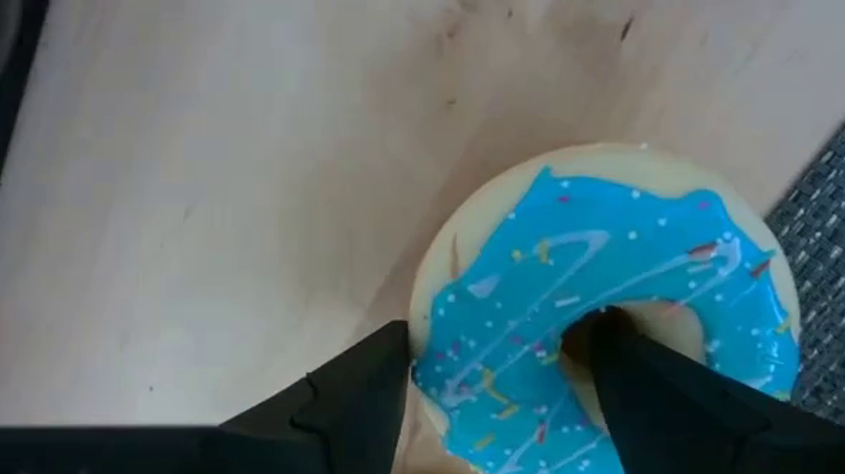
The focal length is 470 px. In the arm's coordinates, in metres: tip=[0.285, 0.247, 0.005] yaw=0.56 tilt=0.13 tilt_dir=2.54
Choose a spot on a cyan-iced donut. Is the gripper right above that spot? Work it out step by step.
Cyan-iced donut: at (533, 375)
Where the gripper would land: (504, 343)
Offset right in the picture ≈ 0.005 m
Offset up in the picture ≈ 0.000 m
Picture right, in the arm's axes = (cos(yaw), sin(yaw)) = (cos(0.56), sin(0.56)) = (0.847, 0.531)
Picture up, in the arm's axes = (-sin(yaw), cos(yaw)) = (-0.531, 0.847)
Move = offset right * picture right + offset up * picture up = 0.005 * (0.847, 0.531) + 0.000 * (-0.531, 0.847) = (0.004, 0.003) m
New position = tip + move = (0.285, 0.247) + (0.004, 0.003) = (0.289, 0.250) m
Length of the move = sqrt(0.004^2 + 0.003^2) = 0.005 m
Lined up (within 0.02 m)? 0.005 < 0.02, so yes
